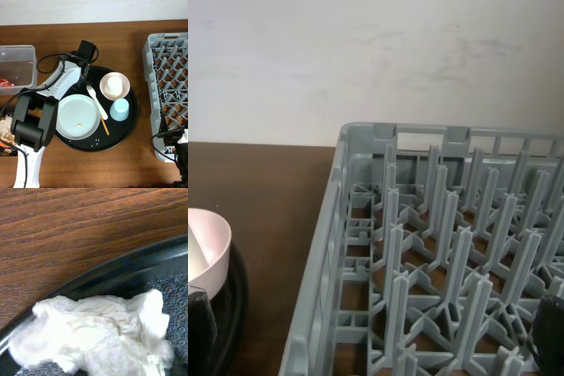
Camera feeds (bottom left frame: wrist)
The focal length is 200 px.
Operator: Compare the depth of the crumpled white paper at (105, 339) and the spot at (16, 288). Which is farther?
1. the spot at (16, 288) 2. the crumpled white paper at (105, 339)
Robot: 1. the spot at (16, 288)
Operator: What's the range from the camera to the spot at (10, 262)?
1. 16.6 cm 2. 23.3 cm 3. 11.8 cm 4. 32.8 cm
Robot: 3. 11.8 cm
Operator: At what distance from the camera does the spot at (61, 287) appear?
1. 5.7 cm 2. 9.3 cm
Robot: 2. 9.3 cm
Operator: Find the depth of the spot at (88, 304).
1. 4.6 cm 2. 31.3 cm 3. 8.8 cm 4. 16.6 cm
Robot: 3. 8.8 cm
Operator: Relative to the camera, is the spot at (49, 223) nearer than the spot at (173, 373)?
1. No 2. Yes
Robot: 1. No
